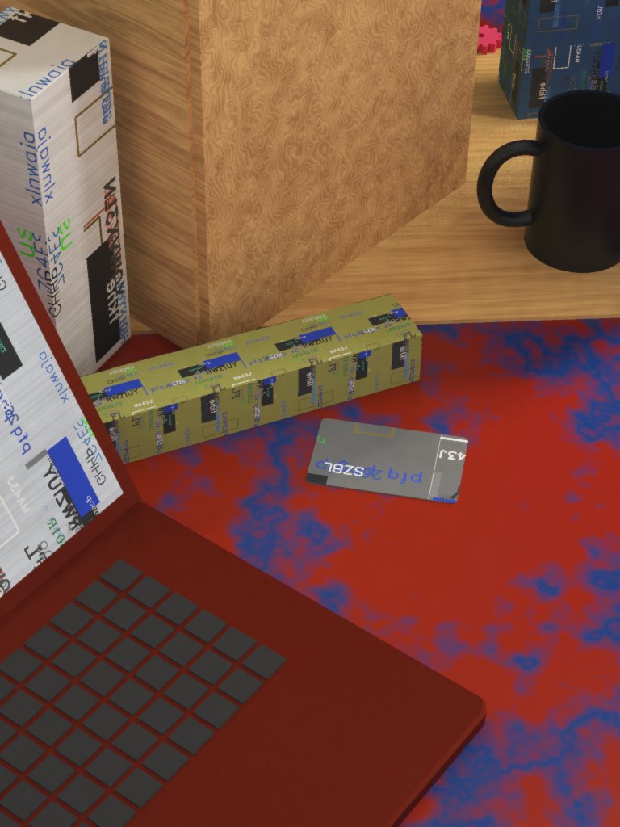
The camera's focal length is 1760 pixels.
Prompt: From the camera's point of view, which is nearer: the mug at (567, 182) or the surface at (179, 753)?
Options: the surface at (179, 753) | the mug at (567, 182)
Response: the surface at (179, 753)

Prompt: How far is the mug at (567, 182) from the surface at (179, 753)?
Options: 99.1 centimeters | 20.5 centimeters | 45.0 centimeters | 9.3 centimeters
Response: 45.0 centimeters

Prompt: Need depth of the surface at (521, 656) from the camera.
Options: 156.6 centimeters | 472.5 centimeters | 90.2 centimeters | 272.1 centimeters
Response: 90.2 centimeters

